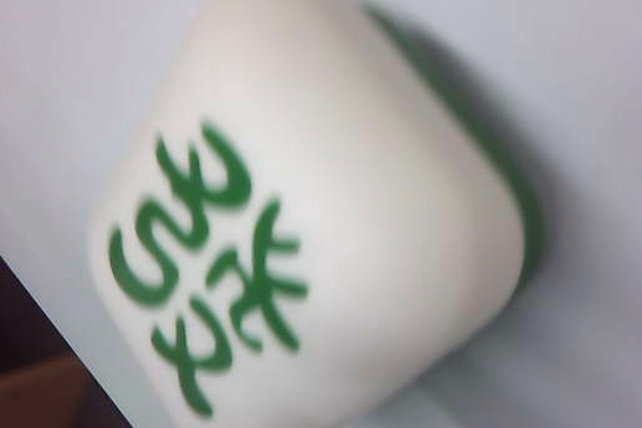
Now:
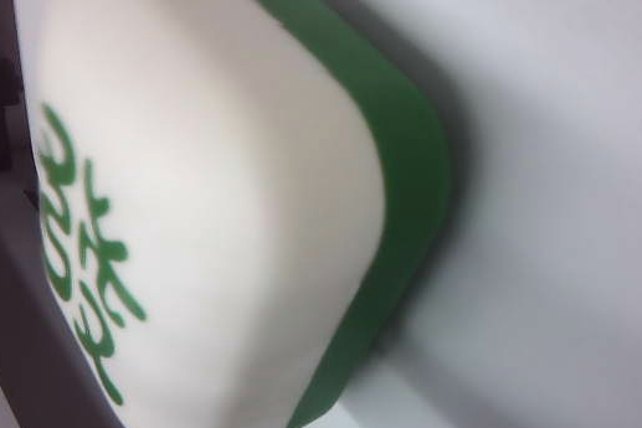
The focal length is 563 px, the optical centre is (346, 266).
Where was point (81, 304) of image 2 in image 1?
[182, 318]
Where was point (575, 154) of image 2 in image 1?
[612, 249]
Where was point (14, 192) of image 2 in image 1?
out of view
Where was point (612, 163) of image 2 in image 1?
[640, 262]
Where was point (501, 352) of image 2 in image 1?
[512, 383]
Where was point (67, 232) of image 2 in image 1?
[192, 248]
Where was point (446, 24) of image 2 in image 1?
[522, 124]
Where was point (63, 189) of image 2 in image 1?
[205, 211]
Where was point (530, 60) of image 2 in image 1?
[591, 173]
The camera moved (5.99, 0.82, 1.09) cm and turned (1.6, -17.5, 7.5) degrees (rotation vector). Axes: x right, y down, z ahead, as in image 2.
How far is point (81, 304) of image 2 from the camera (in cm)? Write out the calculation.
Match in image 1: (182, 318)
Lens distortion: small
With the camera's turn undone = (182, 318) rotated by (-1.6, 17.5, -7.5) degrees = (367, 341)
Disparity in x = 367 - 81 = 286 px
Pixels from centre = 367 - 346 = 21 px
Depth = (focal length * move right - pixels from centre * move ahead) / disparity = (563 * 5.99 - 21 * 1.09) / 286 = (3372.37 - 22.89) / 286 = 3349.48 / 286 = 11.7 cm
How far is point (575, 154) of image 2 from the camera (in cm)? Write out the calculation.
Match in image 1: (612, 249)
Lens distortion: small
With the camera's turn undone = (612, 249) rotated by (-1.6, 17.5, -7.5) degrees = (861, 207)
Disparity in x = 861 - 575 = 286 px
Pixels from centre = 861 - 346 = 515 px
Depth = (focal length * move right - pixels from centre * move ahead) / disparity = (563 * 5.99 - 515 * 1.09) / 286 = (3372.37 - 561.35) / 286 = 2811.02 / 286 = 9.8 cm
